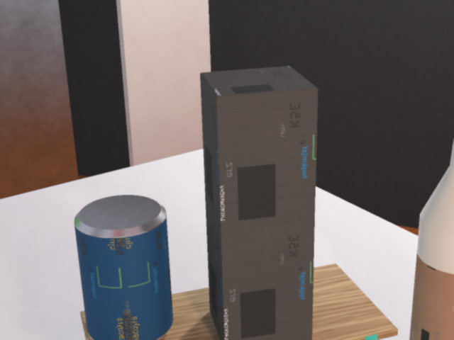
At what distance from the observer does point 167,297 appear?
0.581 meters

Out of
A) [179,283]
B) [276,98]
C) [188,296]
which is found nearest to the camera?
[276,98]

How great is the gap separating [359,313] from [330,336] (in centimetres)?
4.4

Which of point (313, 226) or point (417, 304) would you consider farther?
point (417, 304)

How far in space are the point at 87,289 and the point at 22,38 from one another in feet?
5.445

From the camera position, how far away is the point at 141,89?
2715 mm

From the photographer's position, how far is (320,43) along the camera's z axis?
2.749 m

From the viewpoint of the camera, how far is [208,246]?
0.595 metres

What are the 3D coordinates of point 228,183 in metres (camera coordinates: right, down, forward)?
(0.001, 0.009, 0.509)

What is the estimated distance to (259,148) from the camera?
504 mm

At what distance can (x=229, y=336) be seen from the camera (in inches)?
21.96

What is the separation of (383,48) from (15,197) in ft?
6.005

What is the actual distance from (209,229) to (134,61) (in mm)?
2161

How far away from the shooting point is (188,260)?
962 mm

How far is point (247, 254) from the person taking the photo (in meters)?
0.534

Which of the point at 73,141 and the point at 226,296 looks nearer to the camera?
the point at 226,296

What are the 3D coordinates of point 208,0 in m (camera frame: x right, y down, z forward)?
(-0.074, -0.668, 2.761)
